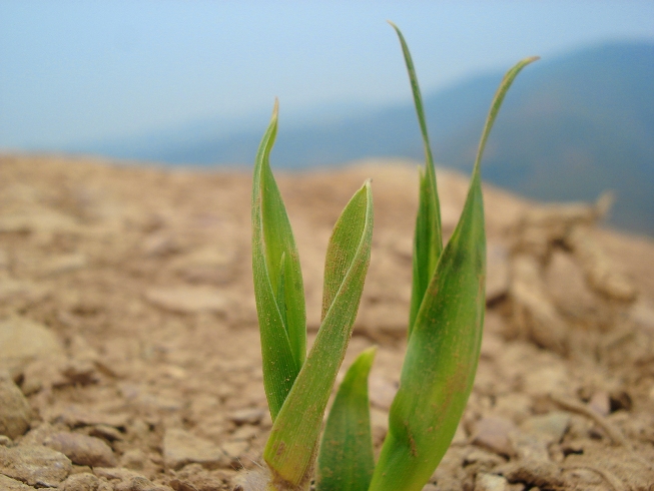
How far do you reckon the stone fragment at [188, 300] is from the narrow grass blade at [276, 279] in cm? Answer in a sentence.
I'd say 10.2cm.
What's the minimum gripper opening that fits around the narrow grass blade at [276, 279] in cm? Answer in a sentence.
I'd say 0.6cm.
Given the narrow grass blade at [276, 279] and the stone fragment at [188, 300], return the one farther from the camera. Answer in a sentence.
That's the stone fragment.
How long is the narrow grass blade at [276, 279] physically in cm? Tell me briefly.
Around 4.5cm long.
